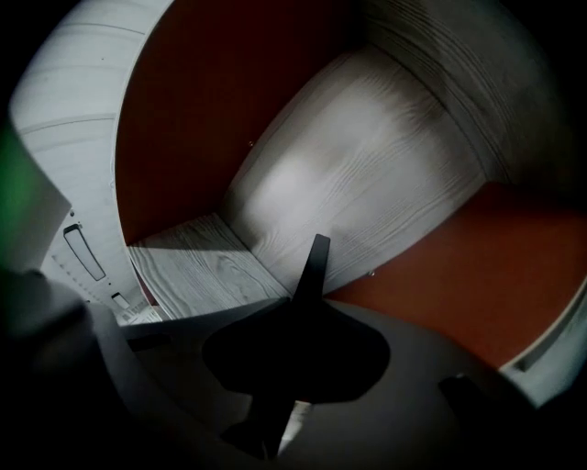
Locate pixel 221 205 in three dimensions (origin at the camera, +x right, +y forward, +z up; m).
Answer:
(-0.112, 0.190, 0.041)

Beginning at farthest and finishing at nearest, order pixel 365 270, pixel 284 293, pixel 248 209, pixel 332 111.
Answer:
pixel 284 293 → pixel 248 209 → pixel 365 270 → pixel 332 111

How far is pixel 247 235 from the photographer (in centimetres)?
19.3

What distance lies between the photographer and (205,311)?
11.4cm

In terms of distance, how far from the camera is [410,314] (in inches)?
2.97

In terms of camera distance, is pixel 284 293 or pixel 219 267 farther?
pixel 284 293

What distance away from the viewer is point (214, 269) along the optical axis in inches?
5.83

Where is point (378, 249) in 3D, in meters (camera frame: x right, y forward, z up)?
(0.090, 0.139, -0.018)

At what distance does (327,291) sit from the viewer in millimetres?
181

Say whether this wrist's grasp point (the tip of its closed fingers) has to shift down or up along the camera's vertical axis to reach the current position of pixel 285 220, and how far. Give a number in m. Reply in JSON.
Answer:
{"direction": "up", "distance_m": 0.067}

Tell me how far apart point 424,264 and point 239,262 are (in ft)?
0.685

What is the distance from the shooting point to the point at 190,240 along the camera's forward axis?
144mm

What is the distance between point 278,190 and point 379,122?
4.93 inches

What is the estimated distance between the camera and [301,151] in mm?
130

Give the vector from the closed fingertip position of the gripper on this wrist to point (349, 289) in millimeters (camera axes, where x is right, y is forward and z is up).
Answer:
(71, 49, -16)

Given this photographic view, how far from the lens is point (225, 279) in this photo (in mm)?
150

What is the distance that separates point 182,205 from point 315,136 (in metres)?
0.158

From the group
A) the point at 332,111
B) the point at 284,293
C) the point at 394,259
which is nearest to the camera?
the point at 332,111

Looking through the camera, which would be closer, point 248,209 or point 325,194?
point 325,194

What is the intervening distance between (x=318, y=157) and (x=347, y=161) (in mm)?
28

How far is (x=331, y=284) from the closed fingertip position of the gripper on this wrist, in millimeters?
88

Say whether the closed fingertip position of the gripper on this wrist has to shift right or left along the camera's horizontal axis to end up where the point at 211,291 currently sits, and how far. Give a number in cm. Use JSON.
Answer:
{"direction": "left", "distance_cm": 8.7}

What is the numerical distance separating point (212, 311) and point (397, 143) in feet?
0.803

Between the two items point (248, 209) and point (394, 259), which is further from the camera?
point (248, 209)

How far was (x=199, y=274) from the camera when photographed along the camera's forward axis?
13.2 centimetres

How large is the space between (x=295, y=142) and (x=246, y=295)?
18.3 centimetres

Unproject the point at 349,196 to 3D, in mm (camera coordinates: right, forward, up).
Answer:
(53, 131, 36)
